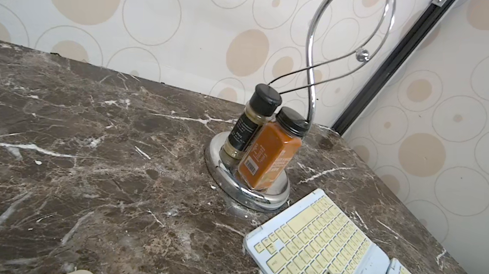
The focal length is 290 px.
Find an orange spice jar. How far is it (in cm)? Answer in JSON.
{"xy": [278, 141], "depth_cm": 35.7}
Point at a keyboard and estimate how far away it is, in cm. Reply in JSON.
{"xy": [310, 242], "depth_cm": 40.0}
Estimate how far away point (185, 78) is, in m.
0.612
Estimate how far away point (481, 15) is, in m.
0.677
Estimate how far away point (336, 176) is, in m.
0.615
